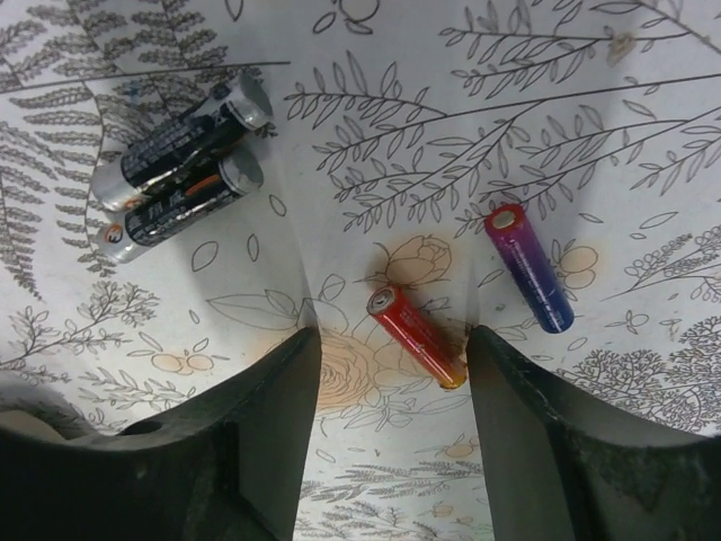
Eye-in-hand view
How far does the spot at (156, 180) sit from the spot at (224, 64) (centimeters)? -> About 2.7 centimetres, straight-line.
does the spot at (224, 64) exceed 5 centimetres in distance from the camera -> Yes.
please estimate depth for the spot at (172, 61)
I need it in centimeters. -> Maybe 9.7 centimetres.
Estimate the camera's range to the spot at (521, 62). I need it in centimeters. -> I'd say 9.5 centimetres.
Please tell me whether the spot at (329, 290) or the spot at (156, 180) is farther from the camera. -> The spot at (329, 290) sits farther back.
How far away does the spot at (0, 195) sit from the point where this was shot (centimeters)? -> The camera is 11.8 centimetres from the spot at (0, 195).
